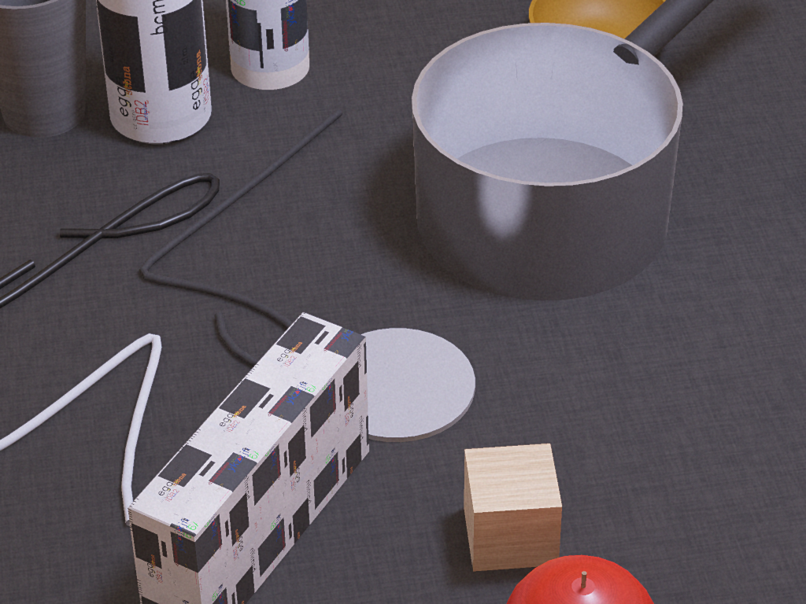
the pot @ (x=549, y=134) depth (from camera) (cm): 152
the coaster @ (x=415, y=384) distance from lens (cm): 134
foreground pick, the box @ (x=255, y=471) vs pixel (x=574, y=164): box @ (x=255, y=471)
more distant: pixel (x=178, y=240) or pixel (x=323, y=337): pixel (x=178, y=240)
depth reading for pixel (x=667, y=388) (cm): 134
measured depth of pixel (x=366, y=395) (cm): 127
